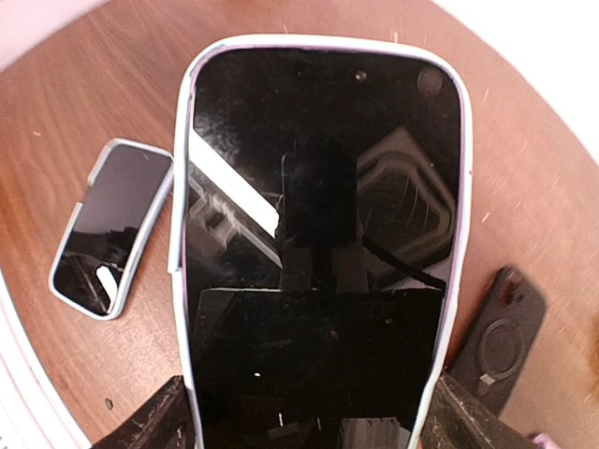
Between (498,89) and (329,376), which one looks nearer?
(329,376)

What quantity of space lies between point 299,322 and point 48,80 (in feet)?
1.433

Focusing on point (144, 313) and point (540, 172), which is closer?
point (144, 313)

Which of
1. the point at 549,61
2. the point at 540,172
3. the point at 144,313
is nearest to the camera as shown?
the point at 144,313

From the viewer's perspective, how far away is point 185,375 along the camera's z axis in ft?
0.259

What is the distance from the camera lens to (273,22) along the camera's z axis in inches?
13.39

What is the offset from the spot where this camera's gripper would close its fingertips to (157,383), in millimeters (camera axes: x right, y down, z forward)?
(-114, 70, 113)

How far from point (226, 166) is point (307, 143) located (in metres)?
0.019

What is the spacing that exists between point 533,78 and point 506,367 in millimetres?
445

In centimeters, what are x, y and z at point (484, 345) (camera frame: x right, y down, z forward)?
(15.6, 10.6, 23.0)

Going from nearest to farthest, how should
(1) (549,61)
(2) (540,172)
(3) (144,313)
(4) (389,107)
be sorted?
(4) (389,107)
(3) (144,313)
(2) (540,172)
(1) (549,61)

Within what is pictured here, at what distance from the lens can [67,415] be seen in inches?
7.17

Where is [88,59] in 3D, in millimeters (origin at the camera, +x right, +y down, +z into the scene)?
(-271, -205, 299)

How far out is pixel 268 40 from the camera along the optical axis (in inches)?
2.73

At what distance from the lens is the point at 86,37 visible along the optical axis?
1.025ft

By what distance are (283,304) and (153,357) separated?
19.5cm

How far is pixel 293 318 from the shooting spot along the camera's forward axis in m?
0.076

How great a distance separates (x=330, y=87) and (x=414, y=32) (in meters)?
0.406

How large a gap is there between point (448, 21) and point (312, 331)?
521 mm

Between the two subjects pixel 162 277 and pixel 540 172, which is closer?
pixel 162 277

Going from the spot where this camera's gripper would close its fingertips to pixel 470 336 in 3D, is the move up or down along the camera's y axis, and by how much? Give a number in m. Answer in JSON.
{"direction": "down", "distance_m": 0.043}

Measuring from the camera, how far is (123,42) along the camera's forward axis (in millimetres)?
312

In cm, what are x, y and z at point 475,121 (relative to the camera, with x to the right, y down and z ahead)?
(20.3, -11.9, 32.5)

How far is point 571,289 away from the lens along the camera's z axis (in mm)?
270

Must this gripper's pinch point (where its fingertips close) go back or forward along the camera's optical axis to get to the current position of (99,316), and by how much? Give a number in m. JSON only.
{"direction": "forward", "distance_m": 0.114}

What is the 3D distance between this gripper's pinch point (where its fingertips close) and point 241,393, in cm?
2.4

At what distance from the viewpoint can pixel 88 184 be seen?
250 millimetres
